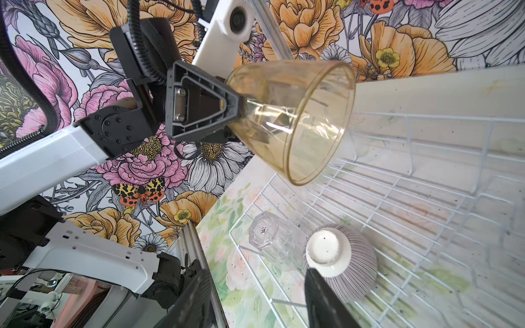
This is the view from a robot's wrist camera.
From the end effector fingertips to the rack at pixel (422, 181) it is 364 mm.
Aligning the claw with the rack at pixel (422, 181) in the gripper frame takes 288 mm to the right and 66 mm down.
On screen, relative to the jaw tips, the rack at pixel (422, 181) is higher.
